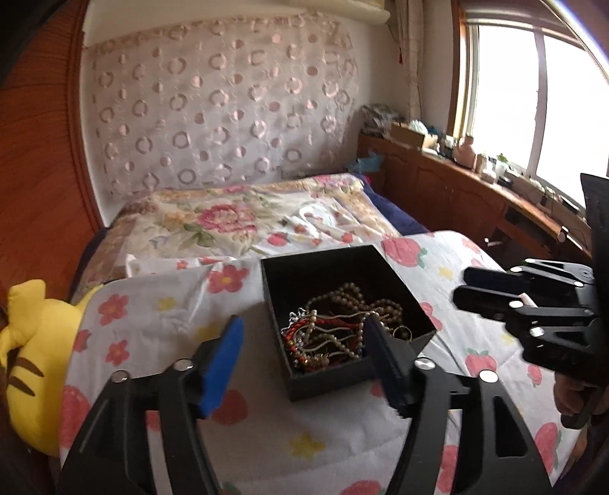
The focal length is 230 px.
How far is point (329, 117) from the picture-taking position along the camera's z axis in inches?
69.74

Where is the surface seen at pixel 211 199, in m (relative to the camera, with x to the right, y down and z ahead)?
(-0.478, -0.307, 1.109)

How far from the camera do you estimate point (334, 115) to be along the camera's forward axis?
5.802 ft

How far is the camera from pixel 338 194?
1.19 meters

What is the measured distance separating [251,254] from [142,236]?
47.5cm

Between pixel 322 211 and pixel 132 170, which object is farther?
pixel 132 170

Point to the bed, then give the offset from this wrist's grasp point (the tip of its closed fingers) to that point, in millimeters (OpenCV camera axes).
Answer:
(342, 438), offset (31, 108, 14)

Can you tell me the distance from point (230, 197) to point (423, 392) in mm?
1218

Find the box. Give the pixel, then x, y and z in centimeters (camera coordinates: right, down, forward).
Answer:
(327, 375), at (1.6, 8.1, 14.8)

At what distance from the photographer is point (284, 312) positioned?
243mm

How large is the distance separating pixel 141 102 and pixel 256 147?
107.9cm

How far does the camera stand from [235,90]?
4.641 feet

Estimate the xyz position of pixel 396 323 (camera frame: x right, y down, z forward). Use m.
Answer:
(0.088, 0.062, 0.206)

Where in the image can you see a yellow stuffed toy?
[26, 365]

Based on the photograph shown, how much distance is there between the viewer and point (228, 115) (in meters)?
1.53

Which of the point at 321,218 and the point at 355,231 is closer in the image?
the point at 355,231

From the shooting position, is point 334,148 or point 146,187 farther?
point 334,148

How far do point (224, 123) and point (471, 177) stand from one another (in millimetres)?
1795

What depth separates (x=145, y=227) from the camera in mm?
829

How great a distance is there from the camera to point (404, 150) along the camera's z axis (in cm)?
152.3
